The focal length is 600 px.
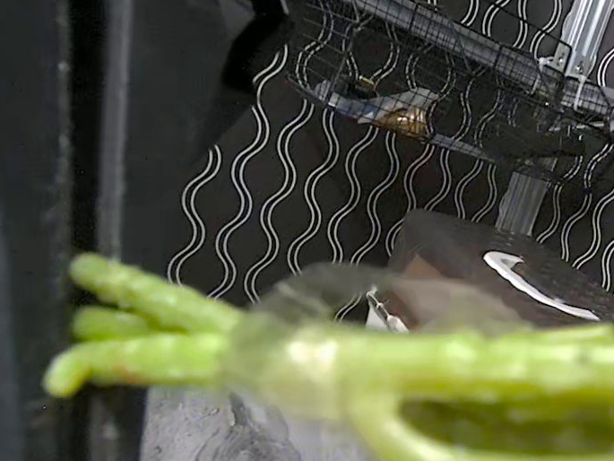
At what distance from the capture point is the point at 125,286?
0.301ft

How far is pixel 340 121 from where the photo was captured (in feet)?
2.46

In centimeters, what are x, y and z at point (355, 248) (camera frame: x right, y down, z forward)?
(6.7, 2.3, 80.8)

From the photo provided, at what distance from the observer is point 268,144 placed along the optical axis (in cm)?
73.7

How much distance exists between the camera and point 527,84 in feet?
2.49

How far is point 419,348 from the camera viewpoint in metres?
0.06

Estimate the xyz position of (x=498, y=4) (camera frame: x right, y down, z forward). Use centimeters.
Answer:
(23.9, -26.2, 75.1)

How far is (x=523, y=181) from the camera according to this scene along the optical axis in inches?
32.95

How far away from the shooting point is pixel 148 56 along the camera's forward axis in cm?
11.7

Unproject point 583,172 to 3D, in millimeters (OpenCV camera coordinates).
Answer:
(363, -77, 749)

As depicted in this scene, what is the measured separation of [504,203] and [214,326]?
2.719ft

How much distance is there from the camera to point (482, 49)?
2.408ft

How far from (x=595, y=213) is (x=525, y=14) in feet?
0.84

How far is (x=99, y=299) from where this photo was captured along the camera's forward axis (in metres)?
0.10
